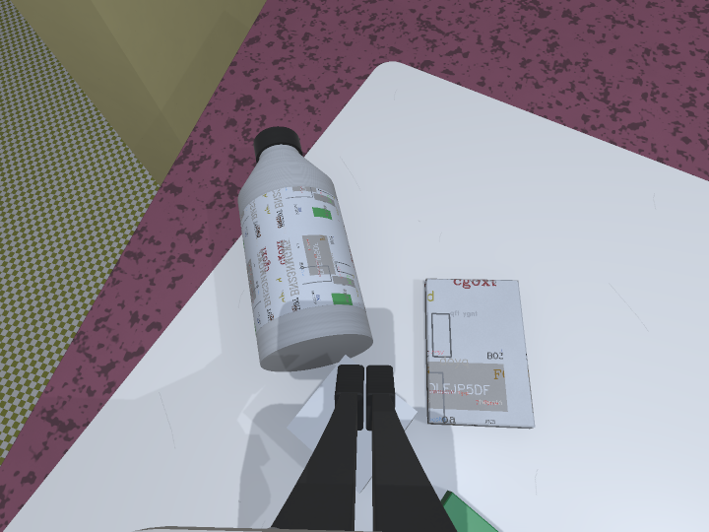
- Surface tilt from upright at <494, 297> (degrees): 90
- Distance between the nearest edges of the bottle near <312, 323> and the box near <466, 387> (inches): 1.3
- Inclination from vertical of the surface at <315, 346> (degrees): 0
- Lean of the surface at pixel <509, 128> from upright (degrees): 90
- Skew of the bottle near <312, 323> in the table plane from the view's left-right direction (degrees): 77
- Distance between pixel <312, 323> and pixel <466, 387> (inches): 3.6
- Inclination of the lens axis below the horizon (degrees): 65
